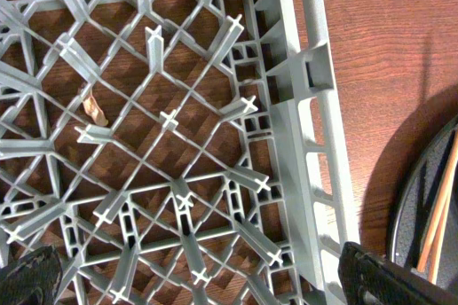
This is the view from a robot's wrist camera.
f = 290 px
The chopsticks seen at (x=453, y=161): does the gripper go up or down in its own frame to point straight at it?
down
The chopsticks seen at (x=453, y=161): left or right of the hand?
right
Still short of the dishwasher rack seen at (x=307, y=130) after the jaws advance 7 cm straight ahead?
yes
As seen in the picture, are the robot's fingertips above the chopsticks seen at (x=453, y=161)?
no
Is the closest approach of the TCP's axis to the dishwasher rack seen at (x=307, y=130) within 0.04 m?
no
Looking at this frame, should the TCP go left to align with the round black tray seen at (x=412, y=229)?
no
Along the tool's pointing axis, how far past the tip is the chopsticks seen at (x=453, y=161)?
19.3 cm
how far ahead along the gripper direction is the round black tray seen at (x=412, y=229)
17.3 cm
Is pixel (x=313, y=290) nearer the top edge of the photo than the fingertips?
no
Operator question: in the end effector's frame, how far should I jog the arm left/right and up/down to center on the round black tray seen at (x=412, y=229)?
22.7 cm right, 13.3 cm down
